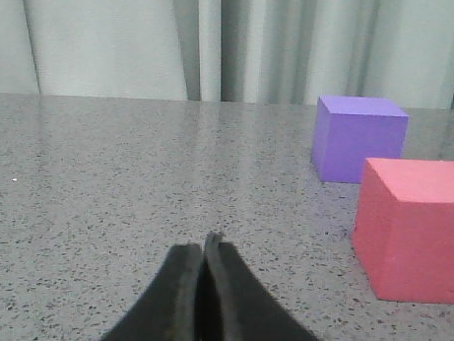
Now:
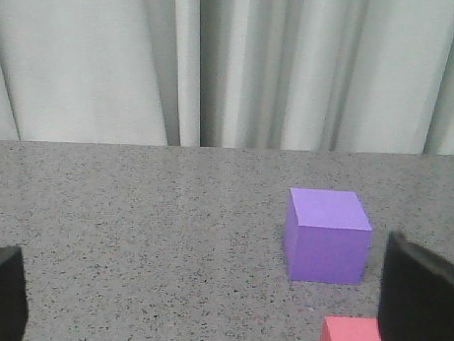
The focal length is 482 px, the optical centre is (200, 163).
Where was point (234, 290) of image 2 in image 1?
[263, 186]
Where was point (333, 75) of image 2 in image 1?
[355, 27]
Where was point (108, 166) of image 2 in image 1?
[129, 110]
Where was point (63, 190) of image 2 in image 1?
[83, 123]
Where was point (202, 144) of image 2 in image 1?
[223, 99]
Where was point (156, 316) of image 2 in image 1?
[180, 200]
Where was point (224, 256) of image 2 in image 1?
[250, 165]
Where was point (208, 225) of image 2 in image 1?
[232, 146]
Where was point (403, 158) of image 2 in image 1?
[431, 111]
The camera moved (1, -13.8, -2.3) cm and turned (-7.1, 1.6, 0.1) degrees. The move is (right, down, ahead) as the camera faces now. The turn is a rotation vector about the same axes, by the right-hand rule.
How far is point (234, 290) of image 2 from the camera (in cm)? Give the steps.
Same point in image 1: (263, 186)
Lens distortion: small
With the camera's turn undone = (263, 186) rotated by (7.1, -1.6, -0.1) degrees = (249, 126)
Disparity in y = 126 − 290 = -164 px
Pixels from centre = 126 − 163 = -37 px
Depth = (focal length × move down − pixels from centre × move ahead) / disparity = (482 × (-13.8) − (-37) × (-2.3)) / (-164) = (-6651.6 − 85.1) / (-164) = -6736.7 / (-164) = 41.1 cm
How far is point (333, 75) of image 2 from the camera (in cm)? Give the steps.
Same point in image 1: (355, 27)
Lens distortion: small
With the camera's turn undone = (355, 27) rotated by (7.1, -1.6, -0.1) degrees = (346, -39)
Disparity in y = -39 − 75 = -114 px
Pixels from centre = -39 − 163 = -202 px
Depth = (focal length × move down − pixels from centre × move ahead) / disparity = (482 × (-13.8) − (-202) × (-2.3)) / (-114) = (-6651.6 − 464.6) / (-114) = -7116.2 / (-114) = 62.4 cm
